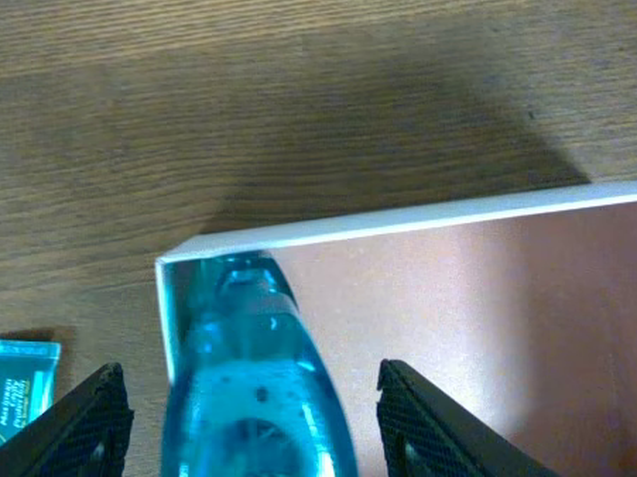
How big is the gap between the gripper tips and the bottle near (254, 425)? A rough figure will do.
2 cm
